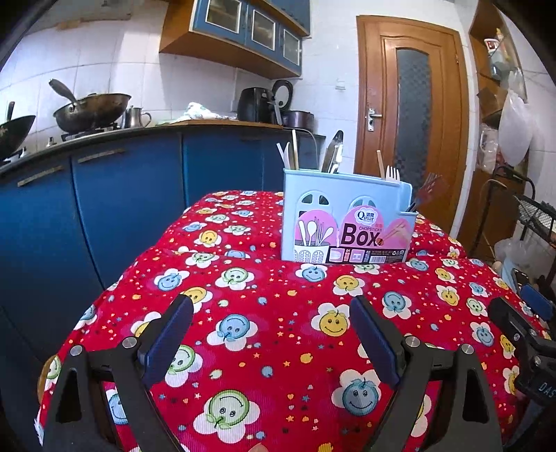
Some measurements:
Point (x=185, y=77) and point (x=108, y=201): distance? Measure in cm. 98.0
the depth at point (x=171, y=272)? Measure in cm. 22.9
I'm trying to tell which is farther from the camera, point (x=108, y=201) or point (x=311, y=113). point (x=311, y=113)
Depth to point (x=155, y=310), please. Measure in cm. 17.3
